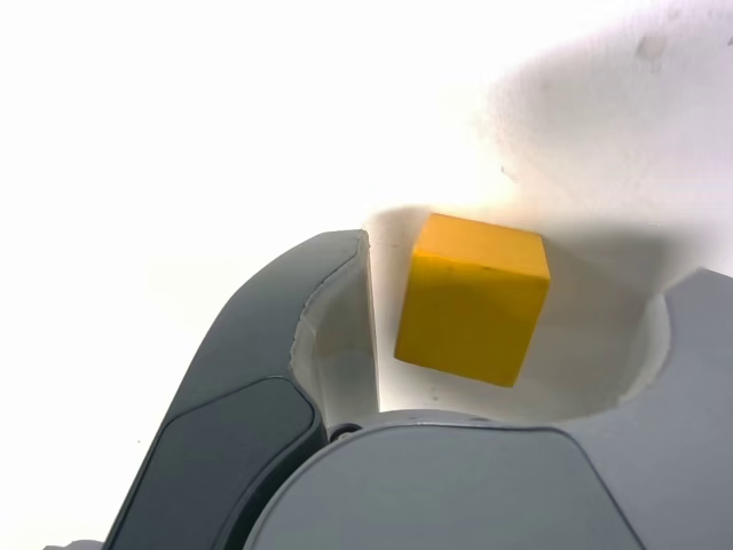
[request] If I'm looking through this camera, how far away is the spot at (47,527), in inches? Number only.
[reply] 13.7
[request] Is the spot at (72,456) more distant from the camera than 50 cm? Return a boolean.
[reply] False
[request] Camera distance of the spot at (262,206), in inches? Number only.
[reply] 7.2
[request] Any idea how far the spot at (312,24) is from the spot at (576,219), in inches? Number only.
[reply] 4.3
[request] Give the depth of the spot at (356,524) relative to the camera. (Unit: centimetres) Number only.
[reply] 5.3
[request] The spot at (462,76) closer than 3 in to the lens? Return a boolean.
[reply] False
